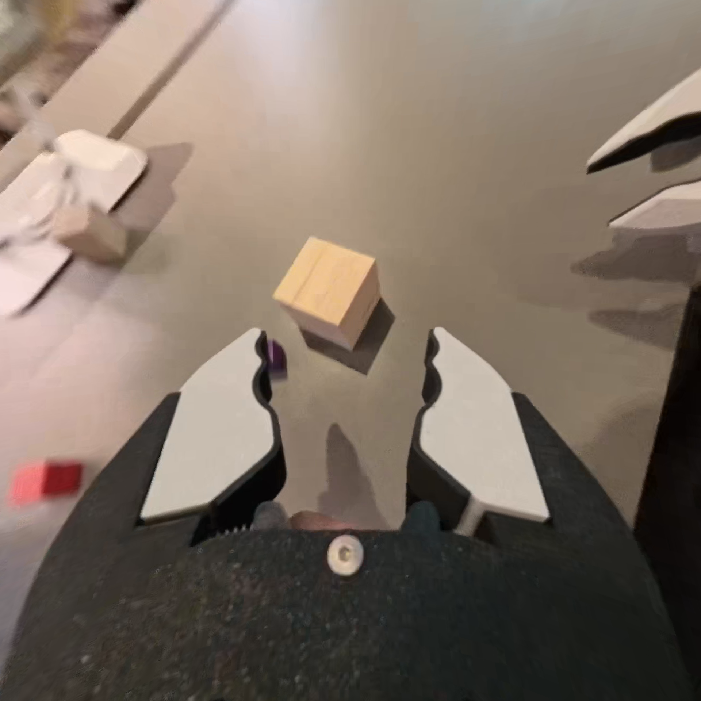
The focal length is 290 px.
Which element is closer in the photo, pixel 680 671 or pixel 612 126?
pixel 680 671

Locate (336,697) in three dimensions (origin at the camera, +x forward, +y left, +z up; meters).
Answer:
(0.036, 0.002, -0.043)

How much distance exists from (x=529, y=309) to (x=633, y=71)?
0.837 ft

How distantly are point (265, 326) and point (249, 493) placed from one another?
189 millimetres

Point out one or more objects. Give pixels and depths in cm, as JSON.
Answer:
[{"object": "medium wooden cube", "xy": [93, 236], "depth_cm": 26.5}, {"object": "large pale wooden cube", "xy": [329, 290], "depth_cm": 18.5}, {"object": "red cube", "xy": [47, 482], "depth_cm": 20.4}, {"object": "small purple cube", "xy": [276, 358], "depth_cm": 21.6}]

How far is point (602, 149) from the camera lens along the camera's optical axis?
159mm

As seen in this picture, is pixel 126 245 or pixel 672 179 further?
pixel 126 245

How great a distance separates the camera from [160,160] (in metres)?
0.333

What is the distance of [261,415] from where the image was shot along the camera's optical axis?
0.080 meters

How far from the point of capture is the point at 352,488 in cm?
19.2

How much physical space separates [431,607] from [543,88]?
398mm

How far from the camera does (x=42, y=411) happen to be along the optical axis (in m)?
0.251

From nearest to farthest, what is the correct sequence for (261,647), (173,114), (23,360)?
(261,647), (23,360), (173,114)

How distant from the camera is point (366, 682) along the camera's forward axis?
3.7 centimetres

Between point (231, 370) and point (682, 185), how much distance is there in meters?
0.212

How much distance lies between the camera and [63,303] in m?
0.287

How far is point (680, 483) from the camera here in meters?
0.211

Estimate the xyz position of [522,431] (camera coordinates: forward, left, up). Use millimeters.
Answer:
(76, -45, -21)
